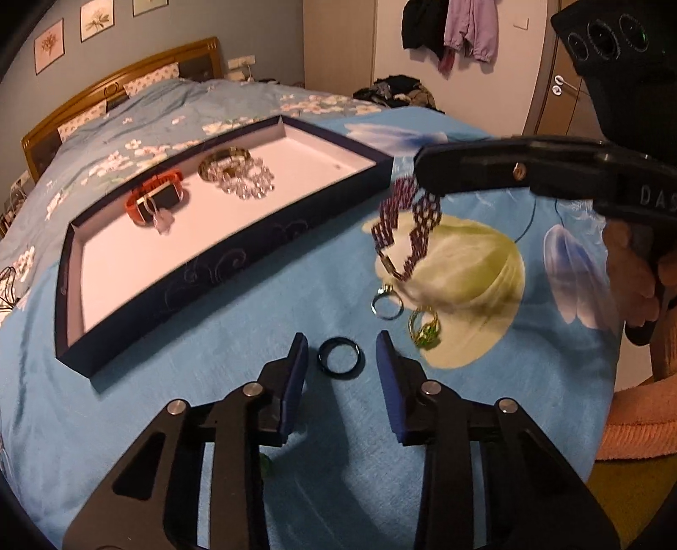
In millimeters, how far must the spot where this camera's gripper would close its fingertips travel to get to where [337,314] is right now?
18

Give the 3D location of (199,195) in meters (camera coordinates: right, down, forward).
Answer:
(-0.138, -0.075, 0.218)

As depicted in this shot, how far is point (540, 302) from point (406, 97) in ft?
5.245

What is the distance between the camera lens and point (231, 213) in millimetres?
200

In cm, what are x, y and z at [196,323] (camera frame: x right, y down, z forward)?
(-8.6, 3.0, 13.6)

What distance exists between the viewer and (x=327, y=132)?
0.250m

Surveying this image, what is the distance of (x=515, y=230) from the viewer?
0.645 feet

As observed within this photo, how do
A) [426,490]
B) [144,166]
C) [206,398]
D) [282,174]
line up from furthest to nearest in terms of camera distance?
[144,166], [282,174], [206,398], [426,490]

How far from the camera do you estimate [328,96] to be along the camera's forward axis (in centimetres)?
81.3

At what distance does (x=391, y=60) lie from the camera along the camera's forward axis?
1.356m

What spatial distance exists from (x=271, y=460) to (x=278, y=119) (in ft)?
1.144

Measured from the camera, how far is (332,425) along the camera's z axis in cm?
10.6

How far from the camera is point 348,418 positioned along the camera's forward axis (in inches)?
4.25

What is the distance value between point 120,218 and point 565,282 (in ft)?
1.425

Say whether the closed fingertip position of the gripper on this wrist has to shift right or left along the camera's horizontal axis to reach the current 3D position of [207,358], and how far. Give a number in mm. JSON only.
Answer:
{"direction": "left", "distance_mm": 73}

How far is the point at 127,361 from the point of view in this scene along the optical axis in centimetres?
11.4

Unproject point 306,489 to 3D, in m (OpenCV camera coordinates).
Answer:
(-0.015, 0.095, 0.084)

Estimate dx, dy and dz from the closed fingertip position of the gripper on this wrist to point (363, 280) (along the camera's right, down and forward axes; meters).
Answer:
(0.014, -0.030, 0.029)

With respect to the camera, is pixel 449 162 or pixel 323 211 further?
pixel 323 211

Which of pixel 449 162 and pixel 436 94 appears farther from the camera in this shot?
pixel 436 94

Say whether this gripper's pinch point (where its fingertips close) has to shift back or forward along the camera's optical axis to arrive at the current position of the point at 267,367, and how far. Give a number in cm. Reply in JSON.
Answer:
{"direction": "back", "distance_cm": 3.7}

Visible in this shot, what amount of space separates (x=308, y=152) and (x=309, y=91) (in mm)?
892

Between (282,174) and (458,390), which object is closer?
(458,390)

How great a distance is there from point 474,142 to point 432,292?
0.315 feet

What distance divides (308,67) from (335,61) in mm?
421

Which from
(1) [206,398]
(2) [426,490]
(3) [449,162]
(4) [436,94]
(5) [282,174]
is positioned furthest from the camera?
(4) [436,94]

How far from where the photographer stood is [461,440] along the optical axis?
51 mm
